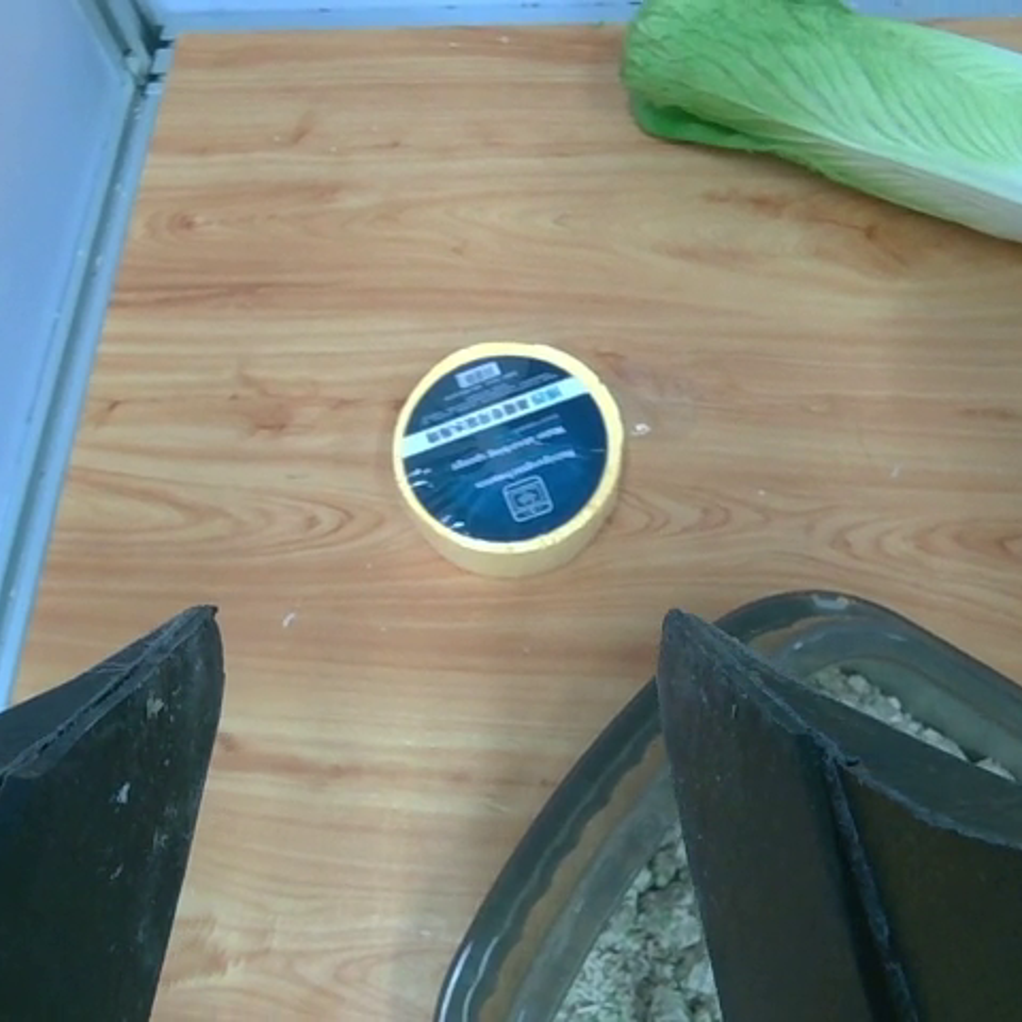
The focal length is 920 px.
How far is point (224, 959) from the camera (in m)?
0.395
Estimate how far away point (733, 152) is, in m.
0.515
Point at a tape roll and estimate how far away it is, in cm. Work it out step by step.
Pixel: (507, 435)
Opposite edges: (394, 459), (620, 459)
Size in the image = 620 - 394 = 226 px
True size: about 10.3 cm
Depth = focal length * true size / size in the image = 920 * 10.3 / 226 = 41.9 cm
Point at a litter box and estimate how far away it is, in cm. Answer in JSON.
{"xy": [597, 831], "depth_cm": 32.7}
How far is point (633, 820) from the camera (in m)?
0.331
